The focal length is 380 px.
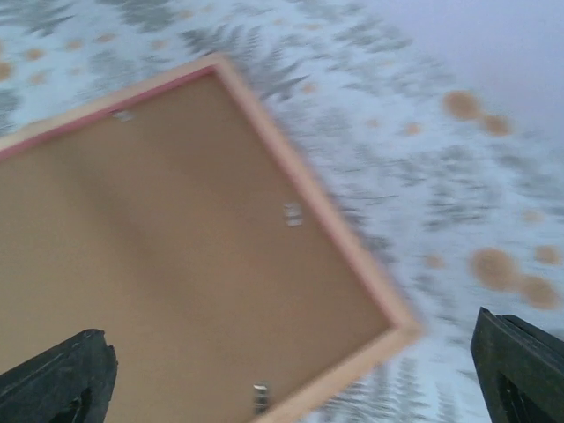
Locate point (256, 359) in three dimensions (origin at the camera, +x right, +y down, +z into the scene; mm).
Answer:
(-20, 112, 285)

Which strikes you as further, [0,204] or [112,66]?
[112,66]

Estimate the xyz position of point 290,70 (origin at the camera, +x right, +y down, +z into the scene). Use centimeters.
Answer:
(0.9, -15.6, 41.7)

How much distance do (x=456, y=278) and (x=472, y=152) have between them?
0.136 meters

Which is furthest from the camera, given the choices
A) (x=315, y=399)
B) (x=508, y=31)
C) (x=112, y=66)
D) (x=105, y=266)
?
(x=112, y=66)

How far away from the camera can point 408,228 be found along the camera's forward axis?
0.337m

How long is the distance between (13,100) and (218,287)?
298mm

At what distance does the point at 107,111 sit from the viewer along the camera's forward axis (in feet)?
1.250

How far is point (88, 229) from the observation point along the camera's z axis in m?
0.325

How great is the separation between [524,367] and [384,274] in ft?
0.810

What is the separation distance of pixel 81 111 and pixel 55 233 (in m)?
0.128

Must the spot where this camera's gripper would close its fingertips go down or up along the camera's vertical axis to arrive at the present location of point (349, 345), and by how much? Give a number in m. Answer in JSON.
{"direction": "down", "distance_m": 0.066}

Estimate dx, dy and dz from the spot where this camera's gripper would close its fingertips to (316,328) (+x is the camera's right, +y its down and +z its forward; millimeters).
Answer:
(24, 55, 196)

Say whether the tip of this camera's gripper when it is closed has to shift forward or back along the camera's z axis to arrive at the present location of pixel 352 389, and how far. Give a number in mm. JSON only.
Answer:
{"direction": "forward", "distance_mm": 184}

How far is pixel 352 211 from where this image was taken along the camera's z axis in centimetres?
34.3

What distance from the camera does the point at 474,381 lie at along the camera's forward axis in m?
0.283

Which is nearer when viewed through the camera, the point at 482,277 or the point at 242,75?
the point at 482,277

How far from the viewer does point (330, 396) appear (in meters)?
0.261

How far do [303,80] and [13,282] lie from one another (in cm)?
32.9

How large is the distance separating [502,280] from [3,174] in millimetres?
452

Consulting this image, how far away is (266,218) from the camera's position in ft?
1.088

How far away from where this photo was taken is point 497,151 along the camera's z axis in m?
0.375

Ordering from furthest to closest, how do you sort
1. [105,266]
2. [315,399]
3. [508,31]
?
[508,31] > [105,266] > [315,399]

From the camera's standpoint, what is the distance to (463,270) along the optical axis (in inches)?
12.63

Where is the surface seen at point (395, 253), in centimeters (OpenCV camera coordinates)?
(9.8, 3.6, 32.7)

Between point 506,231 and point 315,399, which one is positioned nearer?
point 315,399

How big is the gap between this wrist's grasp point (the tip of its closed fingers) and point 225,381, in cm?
21.0
